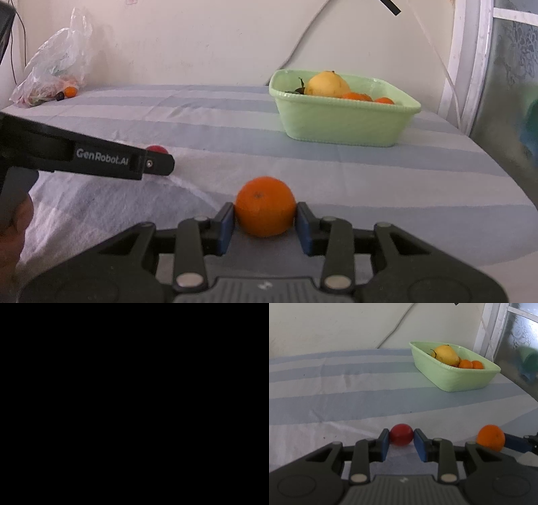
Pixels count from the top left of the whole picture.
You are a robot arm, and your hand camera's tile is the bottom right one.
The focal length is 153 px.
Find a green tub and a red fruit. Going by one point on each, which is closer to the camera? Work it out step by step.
Green tub: at (453, 377), depth ≈ 24.0 cm
Red fruit: at (401, 434), depth ≈ 14.0 cm
Comparison: 14.0 < 24.0
Closer: red fruit
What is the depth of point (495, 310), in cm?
46.9
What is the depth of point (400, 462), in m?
0.144
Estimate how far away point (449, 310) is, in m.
0.464
